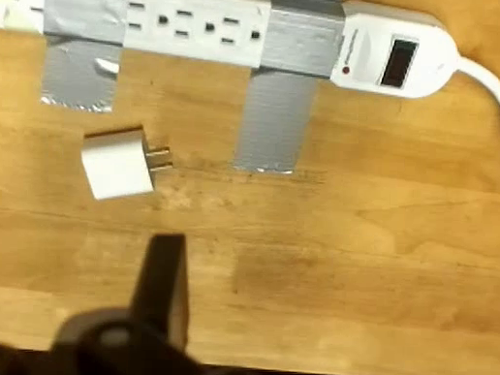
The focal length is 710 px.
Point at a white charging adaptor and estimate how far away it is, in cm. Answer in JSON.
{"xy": [117, 164], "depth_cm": 50.4}
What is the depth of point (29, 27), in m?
0.43
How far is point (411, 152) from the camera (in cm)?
53.5
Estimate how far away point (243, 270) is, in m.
0.59
